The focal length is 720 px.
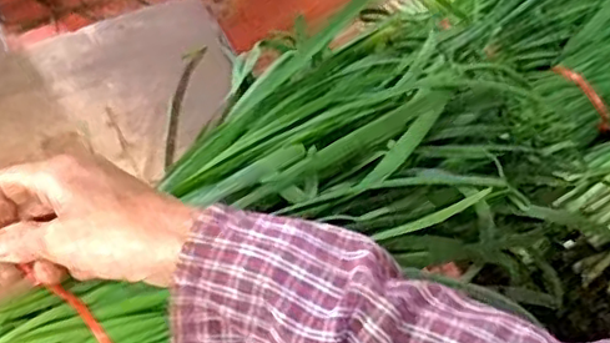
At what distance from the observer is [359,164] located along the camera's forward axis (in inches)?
17.65

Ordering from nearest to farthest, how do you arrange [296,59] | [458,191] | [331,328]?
[331,328] → [458,191] → [296,59]

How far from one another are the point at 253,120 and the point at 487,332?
0.227 meters

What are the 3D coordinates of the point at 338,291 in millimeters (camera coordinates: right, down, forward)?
(15, 55, 329)

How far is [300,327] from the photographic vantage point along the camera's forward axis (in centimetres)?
32.1

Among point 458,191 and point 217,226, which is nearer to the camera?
point 217,226

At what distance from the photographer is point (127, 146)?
1.854ft

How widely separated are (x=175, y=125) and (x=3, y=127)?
141mm

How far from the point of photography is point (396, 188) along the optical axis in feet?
1.453

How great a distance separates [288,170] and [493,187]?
129 millimetres

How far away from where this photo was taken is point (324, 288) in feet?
1.084

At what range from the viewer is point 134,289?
0.374 m

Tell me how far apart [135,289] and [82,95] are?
10.83 inches

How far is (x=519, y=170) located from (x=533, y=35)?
30.4 centimetres

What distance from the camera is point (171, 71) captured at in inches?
24.08

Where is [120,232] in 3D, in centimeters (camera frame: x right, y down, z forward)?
(-8.8, 2.9, 33.9)

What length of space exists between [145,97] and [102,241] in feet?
0.900

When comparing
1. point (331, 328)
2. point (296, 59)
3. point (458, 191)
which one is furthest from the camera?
point (296, 59)

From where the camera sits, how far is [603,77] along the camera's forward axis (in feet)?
2.369

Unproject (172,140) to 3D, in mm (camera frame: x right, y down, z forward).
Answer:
(-104, -24, 566)

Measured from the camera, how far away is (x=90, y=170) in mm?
364

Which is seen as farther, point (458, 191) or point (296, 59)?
point (296, 59)
